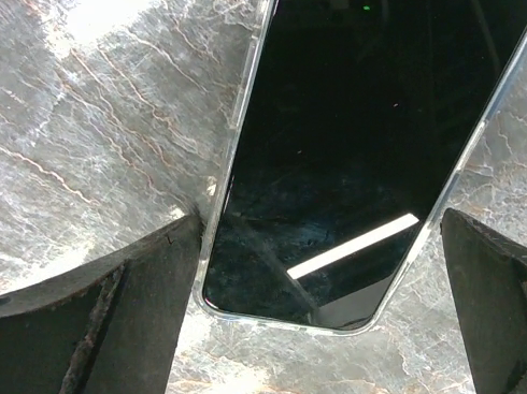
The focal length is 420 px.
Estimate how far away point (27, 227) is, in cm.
14.5
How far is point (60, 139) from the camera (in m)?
0.131
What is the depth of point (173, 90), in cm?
12.7
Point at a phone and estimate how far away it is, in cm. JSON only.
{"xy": [402, 17], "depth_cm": 12.0}
